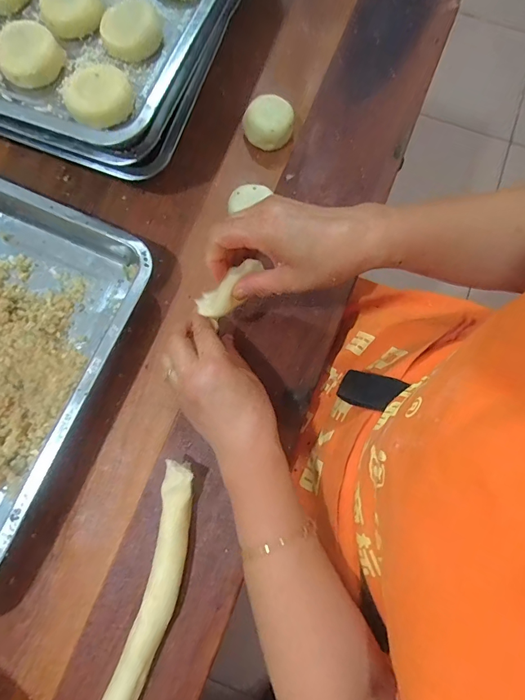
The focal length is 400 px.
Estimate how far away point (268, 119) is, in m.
0.449
